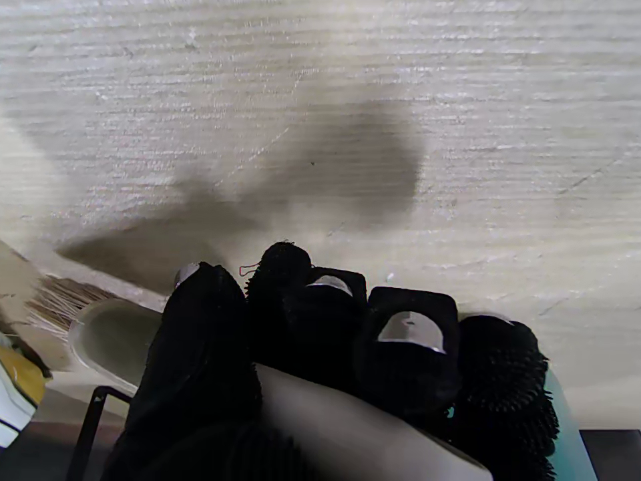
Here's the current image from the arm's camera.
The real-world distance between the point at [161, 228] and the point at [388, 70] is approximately 10 centimeters.
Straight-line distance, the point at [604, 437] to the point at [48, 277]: 73 centimeters.
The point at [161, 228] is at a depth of 14 centimeters.
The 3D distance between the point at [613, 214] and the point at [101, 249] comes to 21 centimeters.
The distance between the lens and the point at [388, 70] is 9 centimeters.
